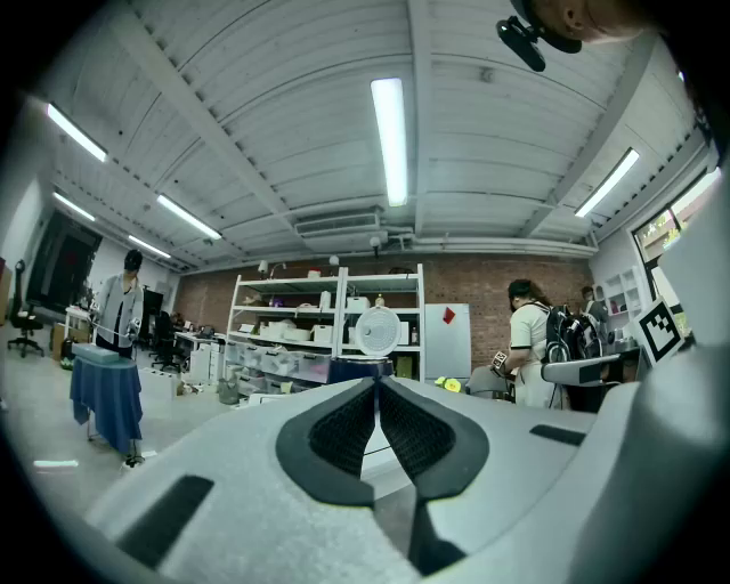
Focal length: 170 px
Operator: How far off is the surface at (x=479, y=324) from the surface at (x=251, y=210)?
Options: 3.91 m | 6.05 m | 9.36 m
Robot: 3.91 m
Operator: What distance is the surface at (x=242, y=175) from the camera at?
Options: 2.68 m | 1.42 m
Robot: 1.42 m
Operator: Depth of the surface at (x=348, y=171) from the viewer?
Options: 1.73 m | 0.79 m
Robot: 1.73 m
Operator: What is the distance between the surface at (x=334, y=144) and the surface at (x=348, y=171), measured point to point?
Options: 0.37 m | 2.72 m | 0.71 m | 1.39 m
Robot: 0.37 m
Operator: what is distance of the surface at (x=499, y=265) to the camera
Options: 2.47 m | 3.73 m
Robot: 2.47 m
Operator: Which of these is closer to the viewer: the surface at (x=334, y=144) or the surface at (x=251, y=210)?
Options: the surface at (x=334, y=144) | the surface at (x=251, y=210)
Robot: the surface at (x=334, y=144)
